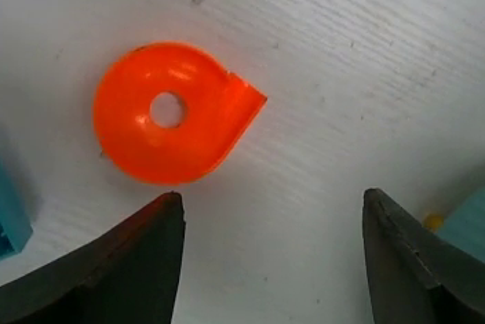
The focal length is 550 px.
1. Quick check: width of the orange stud located at column 166, row 152?
[A] 0.048 m
[B] 0.095 m
[A] 0.048 m
2. How far away does the orange stud located at column 166, row 152 sit from the point where this was shot?
[A] 0.182 m
[B] 0.088 m
[A] 0.182 m
